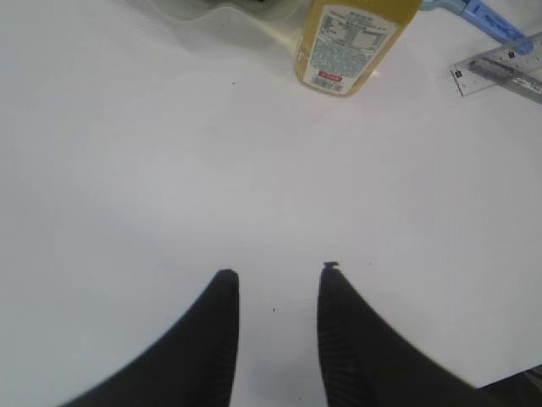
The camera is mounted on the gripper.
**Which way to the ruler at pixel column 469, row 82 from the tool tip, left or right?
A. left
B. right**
B. right

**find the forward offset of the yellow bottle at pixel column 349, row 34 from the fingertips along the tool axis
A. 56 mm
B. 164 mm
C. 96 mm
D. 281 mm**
B. 164 mm

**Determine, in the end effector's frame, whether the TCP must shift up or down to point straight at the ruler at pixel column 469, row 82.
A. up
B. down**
A. up

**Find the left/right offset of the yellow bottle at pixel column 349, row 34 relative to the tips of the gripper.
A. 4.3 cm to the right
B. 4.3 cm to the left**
A. 4.3 cm to the right

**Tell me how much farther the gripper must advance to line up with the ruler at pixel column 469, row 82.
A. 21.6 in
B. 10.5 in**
B. 10.5 in

